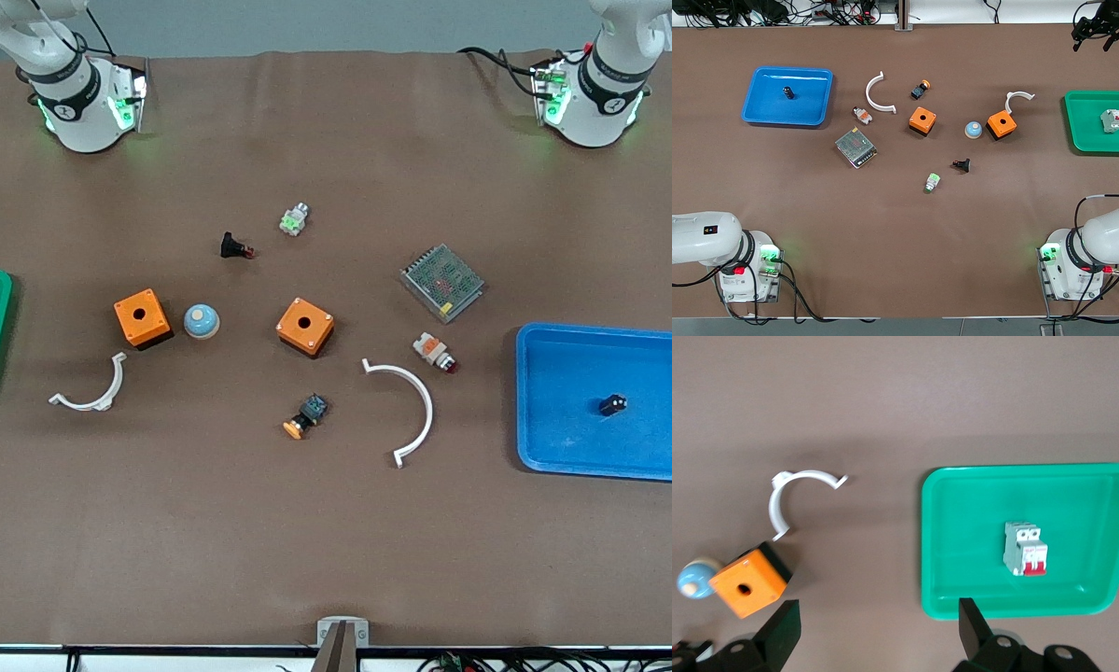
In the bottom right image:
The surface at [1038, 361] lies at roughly 37.0 centimetres from the camera.
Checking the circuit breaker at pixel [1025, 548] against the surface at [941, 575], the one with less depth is the circuit breaker at pixel [1025, 548].
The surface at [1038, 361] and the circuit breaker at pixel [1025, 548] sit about 26.1 centimetres from each other.
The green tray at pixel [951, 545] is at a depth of 45.2 centimetres.
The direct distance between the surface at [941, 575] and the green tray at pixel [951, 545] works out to 5.8 centimetres.
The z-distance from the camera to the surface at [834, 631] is 50.2 centimetres.
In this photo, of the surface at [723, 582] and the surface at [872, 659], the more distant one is the surface at [872, 659].
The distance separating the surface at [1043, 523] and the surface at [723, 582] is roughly 50.4 centimetres.
